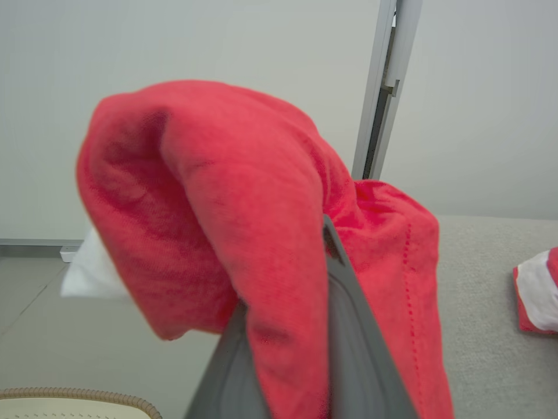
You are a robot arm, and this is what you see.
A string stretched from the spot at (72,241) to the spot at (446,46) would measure 0.99 meters.
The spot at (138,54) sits 0.54 meters from the camera.
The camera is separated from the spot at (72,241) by 0.78 meters.
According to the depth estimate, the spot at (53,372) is 0.56 meters from the camera.
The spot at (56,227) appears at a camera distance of 0.76 meters.
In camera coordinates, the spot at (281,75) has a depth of 0.56 meters.
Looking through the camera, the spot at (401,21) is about 0.50 meters away.
